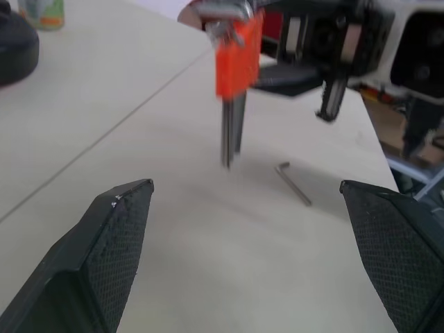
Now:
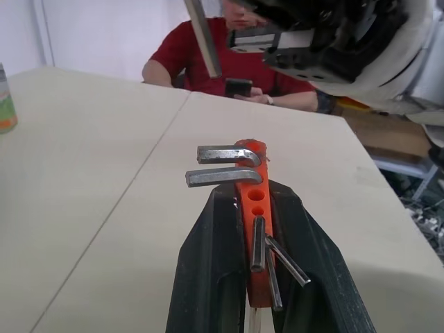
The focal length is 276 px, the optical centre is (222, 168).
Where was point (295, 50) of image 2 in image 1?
moved
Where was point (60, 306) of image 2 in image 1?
[90, 156]
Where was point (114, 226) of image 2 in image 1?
[139, 118]
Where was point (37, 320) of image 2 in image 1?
[73, 160]
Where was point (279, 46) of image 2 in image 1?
moved
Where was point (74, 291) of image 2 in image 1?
[102, 150]
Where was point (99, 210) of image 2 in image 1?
[127, 104]
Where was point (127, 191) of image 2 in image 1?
[153, 97]
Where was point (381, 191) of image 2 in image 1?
[375, 155]
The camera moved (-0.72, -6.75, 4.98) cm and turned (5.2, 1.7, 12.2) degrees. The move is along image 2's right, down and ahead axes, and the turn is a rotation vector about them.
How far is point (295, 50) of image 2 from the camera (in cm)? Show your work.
In image 1: it moved, so can't triangulate
Depth ≈ 11.6 cm
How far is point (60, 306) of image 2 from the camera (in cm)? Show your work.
In image 1: (90, 156)
Lens distortion: small
Without the rotation = (90, 156) rotated by (-5.2, -1.7, -12.2) degrees = (82, 211)
Shift in y = 211 - 306 = -95 px
Pixels from centre = 211 - 168 = 43 px
Depth = (focal length · move down - pixels from centre · move ahead) / shift = (276 · (-6.75) - 43 · 4.98) / (-95) = (-1863 - 214.14) / (-95) = -2077.14 / (-95) = 21.9 cm
